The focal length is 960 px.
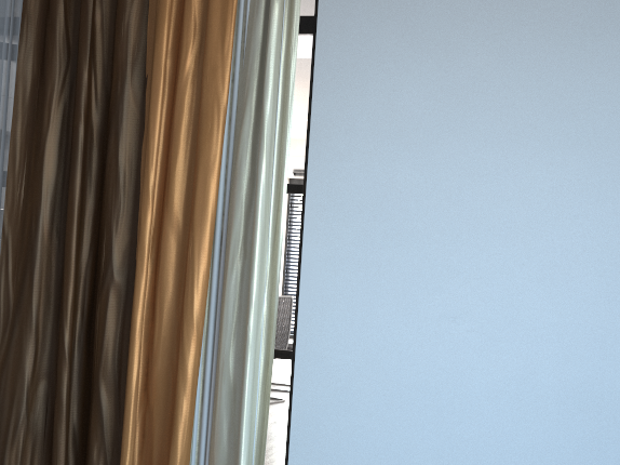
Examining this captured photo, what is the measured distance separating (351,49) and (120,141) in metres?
0.72

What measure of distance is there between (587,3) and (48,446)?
195cm

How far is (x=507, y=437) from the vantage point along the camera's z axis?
8.38ft

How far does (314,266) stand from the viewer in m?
2.72

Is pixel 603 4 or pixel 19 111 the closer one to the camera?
pixel 603 4

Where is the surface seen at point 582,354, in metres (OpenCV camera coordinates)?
(0.72, 0.32, 2.51)

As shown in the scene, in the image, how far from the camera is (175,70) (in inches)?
109

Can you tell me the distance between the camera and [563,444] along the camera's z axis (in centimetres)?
252

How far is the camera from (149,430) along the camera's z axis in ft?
8.95

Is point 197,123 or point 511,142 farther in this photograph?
point 197,123

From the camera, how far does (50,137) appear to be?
279 centimetres

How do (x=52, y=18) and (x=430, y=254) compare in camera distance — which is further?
(x=52, y=18)

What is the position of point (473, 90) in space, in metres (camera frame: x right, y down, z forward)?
(0.45, -0.39, 2.62)

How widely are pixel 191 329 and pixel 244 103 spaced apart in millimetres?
652

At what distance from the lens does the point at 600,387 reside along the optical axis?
2.50 metres

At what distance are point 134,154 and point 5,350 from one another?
0.67m

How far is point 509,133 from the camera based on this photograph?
2.59 meters

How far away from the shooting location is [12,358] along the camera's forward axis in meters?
2.75

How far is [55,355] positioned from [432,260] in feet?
3.70

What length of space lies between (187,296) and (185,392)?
10.3 inches

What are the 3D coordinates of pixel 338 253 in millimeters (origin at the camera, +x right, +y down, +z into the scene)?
(81, 60, 2701)
